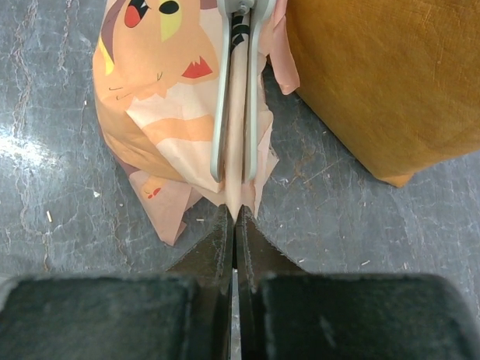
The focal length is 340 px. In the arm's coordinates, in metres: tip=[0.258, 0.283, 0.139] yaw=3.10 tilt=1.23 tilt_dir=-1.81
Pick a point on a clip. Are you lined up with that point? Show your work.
Clip: pixel (254, 5)
Where the gripper would land if lowered vertically: (162, 239)
Offset right in the picture ~ -0.007 m (measured parallel to the ground, though from here the point appears right of the landing spot)
Offset up in the picture ~ 0.085 m
Picture right, in the arm's axes = (cos(yaw), sin(yaw)) = (cos(3.10), sin(3.10)) = (-0.999, 0.042)
Picture up, in the arm's axes = (-sin(yaw), cos(yaw)) = (-0.042, -0.999)
Move = offset right * picture right + offset up * picture up = -0.007 * (-0.999, 0.042) + 0.085 * (-0.042, -0.999) = (0.003, -0.085) m
Goal = tip + move = (0.258, 0.283) + (0.003, -0.085) = (0.261, 0.198) m
Distance to move = sqrt(0.003**2 + (-0.085)**2) = 0.085 m
Lined up (within 0.02 m)? 0.085 >= 0.02, so no
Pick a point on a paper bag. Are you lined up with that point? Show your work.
Paper bag: pixel (157, 64)
Where the gripper would land if lowered vertically: (162, 239)
Offset right in the picture ~ -0.033 m
Offset up in the picture ~ 0.083 m
Picture right, in the arm's axes = (cos(yaw), sin(yaw)) = (cos(3.10), sin(3.10)) = (-0.999, 0.042)
Picture up, in the arm's axes = (-sin(yaw), cos(yaw)) = (-0.042, -0.999)
Move = offset right * picture right + offset up * picture up = -0.033 * (-0.999, 0.042) + 0.083 * (-0.042, -0.999) = (0.029, -0.084) m
Goal = tip + move = (0.258, 0.283) + (0.029, -0.084) = (0.287, 0.199) m
Distance to move = sqrt(0.029**2 + (-0.084)**2) = 0.089 m
Lined up (within 0.02 m)? 0.089 >= 0.02, so no
